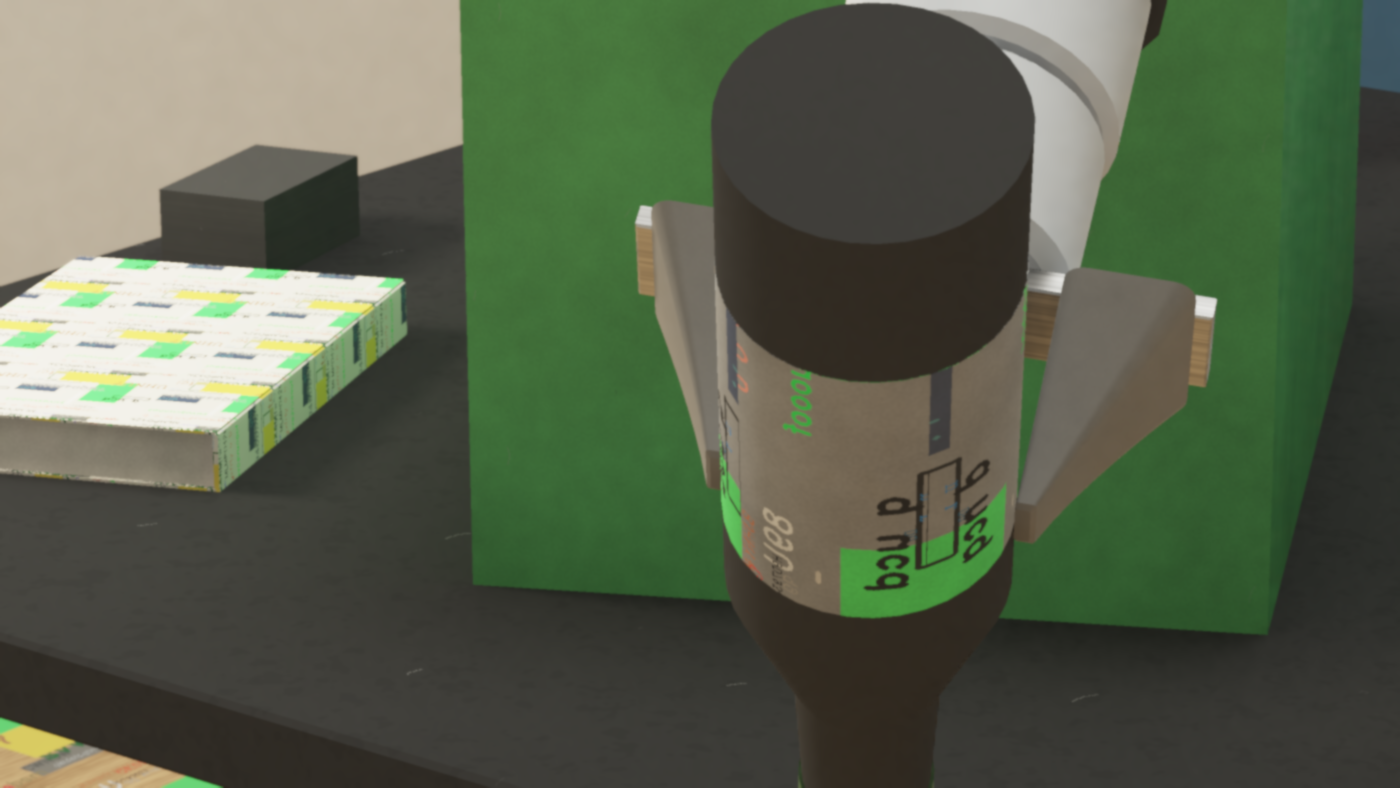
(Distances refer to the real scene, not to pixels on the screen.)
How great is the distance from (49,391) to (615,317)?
268 mm

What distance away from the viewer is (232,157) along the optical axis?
193.6cm

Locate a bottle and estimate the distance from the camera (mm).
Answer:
(870, 366), 874 mm

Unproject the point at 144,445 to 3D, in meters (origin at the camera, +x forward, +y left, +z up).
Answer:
(1.634, 0.194, -0.018)

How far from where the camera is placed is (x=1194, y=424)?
147.0 cm

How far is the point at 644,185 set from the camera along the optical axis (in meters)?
1.48

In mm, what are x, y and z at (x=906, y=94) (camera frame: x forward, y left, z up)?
(869, -38, 56)

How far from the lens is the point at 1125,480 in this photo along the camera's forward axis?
1480 mm

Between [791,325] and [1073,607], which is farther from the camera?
[1073,607]

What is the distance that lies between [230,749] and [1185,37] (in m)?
0.37

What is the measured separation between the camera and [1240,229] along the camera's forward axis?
1.45 m

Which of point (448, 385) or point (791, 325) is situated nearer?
point (791, 325)

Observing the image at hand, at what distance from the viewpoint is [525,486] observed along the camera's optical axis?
4.995 ft

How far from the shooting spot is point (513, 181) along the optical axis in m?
1.49

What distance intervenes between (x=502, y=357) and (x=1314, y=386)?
0.31 m

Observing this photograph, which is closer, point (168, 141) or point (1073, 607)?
point (1073, 607)

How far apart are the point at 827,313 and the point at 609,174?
0.63m

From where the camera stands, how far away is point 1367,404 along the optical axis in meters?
1.72
